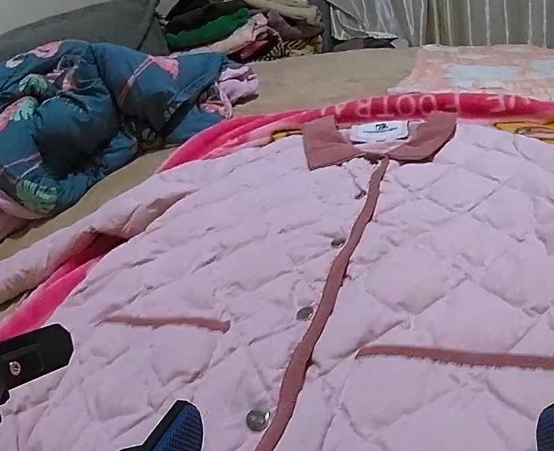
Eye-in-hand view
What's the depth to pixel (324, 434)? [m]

0.20 metres.

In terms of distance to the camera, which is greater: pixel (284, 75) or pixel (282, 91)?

Pixel (284, 75).

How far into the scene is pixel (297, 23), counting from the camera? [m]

2.32 metres.

